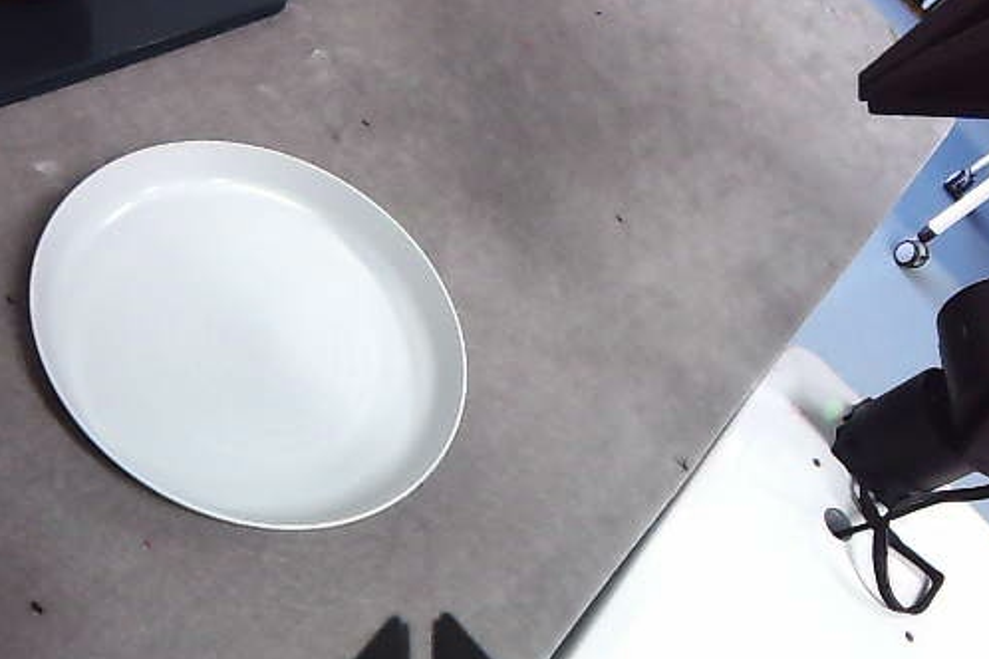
Question: Could you tell me the width of the plate at <251, 336>? Measure in centimeters.
Answer: 19 cm

Question: What's the z-distance of the plate at <251, 336> from the camera? Measure in centimeters.
Answer: 39 cm

